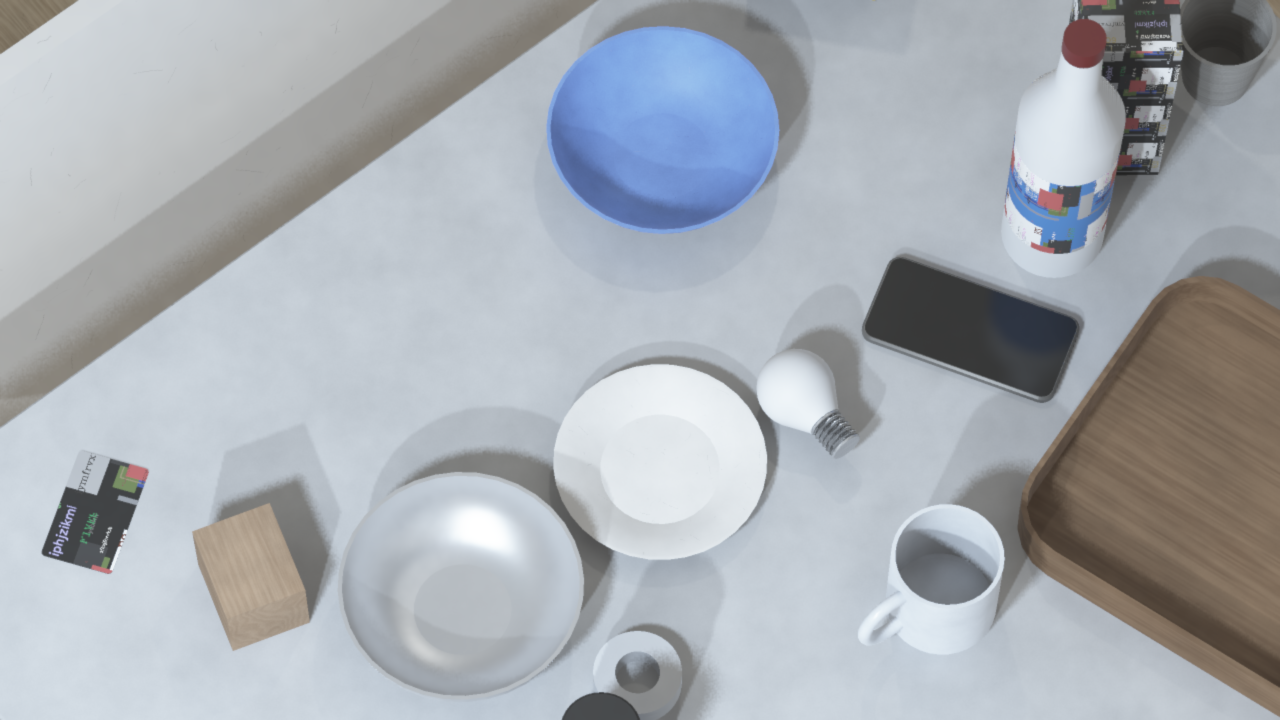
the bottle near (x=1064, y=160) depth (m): 3.7
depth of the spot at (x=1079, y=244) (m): 3.9
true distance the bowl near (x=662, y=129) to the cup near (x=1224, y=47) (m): 0.4
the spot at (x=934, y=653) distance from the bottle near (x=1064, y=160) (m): 0.4
